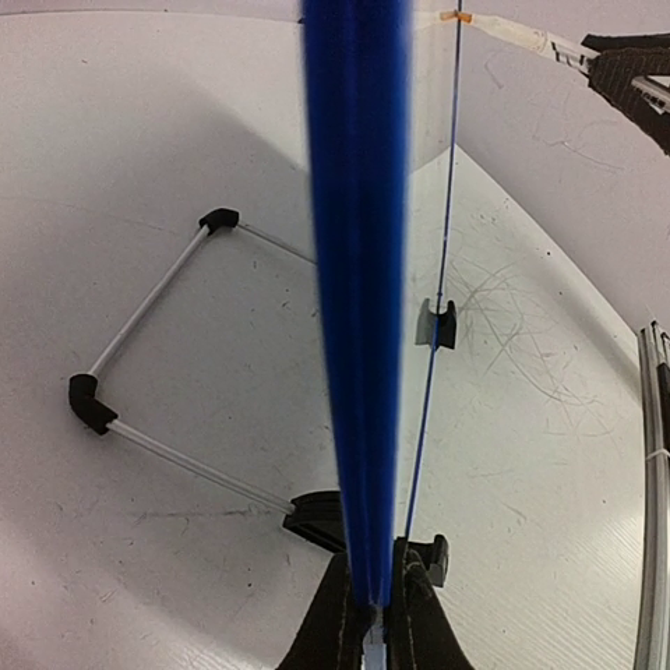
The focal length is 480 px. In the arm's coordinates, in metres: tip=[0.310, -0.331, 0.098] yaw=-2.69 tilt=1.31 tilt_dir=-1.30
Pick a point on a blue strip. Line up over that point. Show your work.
Blue strip: at (365, 182)
Where the gripper would land: (232, 620)
Error right in the image ≈ -0.048 m (measured in the arm's xy plane; from this camera angle, the point appears right of the landing spot)
Error up in the image ≈ 0.001 m
Image right, in the arm's axes = (cos(yaw), sin(yaw)) = (cos(-2.69), sin(-2.69)) = (-0.900, -0.436)
Image up, in the arm's axes = (-sin(yaw), cos(yaw)) = (0.436, -0.900)
Move = error right * image right + error up * image up = -0.048 * (-0.900, -0.436) + 0.001 * (0.436, -0.900) = (0.044, 0.020) m
Target = tip + move = (0.310, -0.331) + (0.044, 0.020) = (0.354, -0.311) m
Distance to move = sqrt(0.044^2 + 0.020^2) = 0.048 m
Lined up before moving (within 0.02 m)? 0.048 >= 0.02, so no
